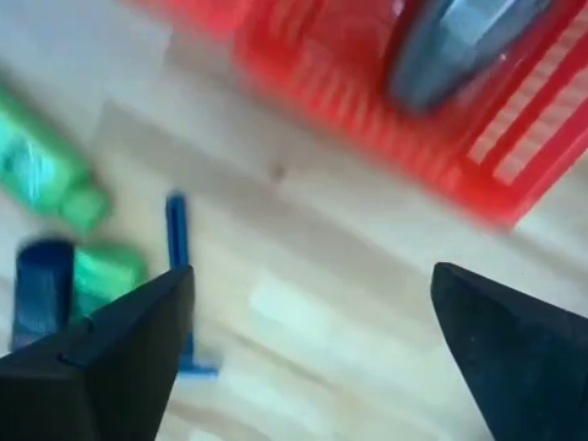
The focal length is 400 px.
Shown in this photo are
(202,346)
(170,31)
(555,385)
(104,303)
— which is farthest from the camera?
(202,346)

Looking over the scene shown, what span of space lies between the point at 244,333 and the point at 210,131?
0.393 feet

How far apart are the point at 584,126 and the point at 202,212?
165mm

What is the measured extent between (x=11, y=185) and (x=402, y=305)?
20.8cm

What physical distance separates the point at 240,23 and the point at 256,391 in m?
0.21

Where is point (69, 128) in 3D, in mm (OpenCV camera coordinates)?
(-116, -48, 201)

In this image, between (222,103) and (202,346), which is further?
(202,346)

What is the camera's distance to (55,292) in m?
0.21

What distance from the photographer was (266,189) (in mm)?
203

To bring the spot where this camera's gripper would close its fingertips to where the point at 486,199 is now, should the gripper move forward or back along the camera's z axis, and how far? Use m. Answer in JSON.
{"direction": "forward", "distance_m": 0.028}

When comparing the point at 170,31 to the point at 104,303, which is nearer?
the point at 170,31

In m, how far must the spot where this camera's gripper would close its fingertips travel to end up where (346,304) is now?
0.12

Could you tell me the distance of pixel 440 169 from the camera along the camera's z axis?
0.483 feet

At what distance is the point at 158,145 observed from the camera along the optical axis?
7.88 inches

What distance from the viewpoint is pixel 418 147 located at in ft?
0.51

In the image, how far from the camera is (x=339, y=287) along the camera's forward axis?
8.64 inches

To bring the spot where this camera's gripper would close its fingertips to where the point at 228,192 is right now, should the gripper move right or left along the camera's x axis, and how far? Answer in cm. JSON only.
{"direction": "left", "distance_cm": 4.2}

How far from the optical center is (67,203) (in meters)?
0.19

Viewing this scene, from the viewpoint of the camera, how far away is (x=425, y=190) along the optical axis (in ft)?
0.64

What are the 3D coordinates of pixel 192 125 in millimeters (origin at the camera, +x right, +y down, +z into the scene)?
(-50, -47, 195)

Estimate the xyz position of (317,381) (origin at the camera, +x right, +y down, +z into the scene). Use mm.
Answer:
(15, 99, 245)

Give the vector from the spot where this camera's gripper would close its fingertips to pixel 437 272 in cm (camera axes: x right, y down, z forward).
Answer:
(3.0, -0.5, -0.4)

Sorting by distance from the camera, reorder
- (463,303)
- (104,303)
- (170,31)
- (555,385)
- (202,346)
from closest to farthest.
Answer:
(555,385) < (463,303) < (170,31) < (104,303) < (202,346)

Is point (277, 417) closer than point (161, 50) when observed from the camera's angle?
No

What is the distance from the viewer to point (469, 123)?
17.8 centimetres

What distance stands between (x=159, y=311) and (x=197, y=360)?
0.605 feet

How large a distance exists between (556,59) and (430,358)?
0.532 feet
